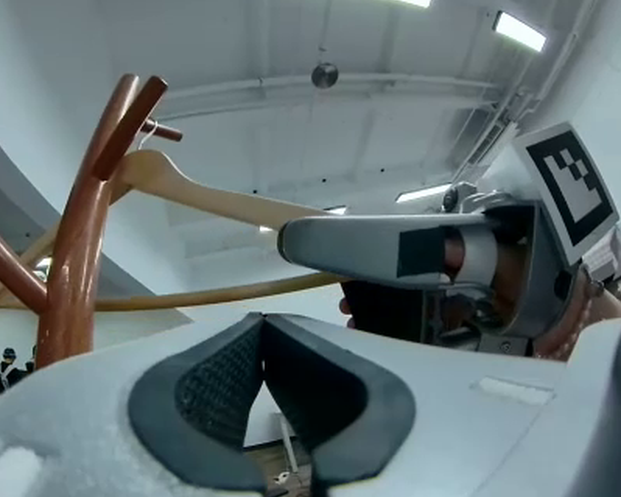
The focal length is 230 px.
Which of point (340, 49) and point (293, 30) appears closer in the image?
point (293, 30)

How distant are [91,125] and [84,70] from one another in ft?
1.353

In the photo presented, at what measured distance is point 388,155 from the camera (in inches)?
134.02

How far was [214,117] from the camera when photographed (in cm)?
190.8

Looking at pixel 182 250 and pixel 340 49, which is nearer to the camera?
pixel 340 49

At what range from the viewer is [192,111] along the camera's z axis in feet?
5.490

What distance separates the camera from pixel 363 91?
2.223m

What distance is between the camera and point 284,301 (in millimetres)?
3744

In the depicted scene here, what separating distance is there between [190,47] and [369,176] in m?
3.099

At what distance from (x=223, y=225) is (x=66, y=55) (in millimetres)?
2776

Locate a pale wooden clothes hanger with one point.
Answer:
(210,203)

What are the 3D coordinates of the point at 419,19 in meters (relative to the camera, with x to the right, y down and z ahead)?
(1.277, -2.210, 1.680)

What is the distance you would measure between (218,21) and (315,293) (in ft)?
12.290

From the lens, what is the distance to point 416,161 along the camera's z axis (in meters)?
3.814

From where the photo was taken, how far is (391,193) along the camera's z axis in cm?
396.8

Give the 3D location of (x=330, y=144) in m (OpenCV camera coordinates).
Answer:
(0.295, -1.306, 2.819)

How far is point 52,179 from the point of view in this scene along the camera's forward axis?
67.9 cm

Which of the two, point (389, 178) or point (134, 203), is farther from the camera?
point (389, 178)
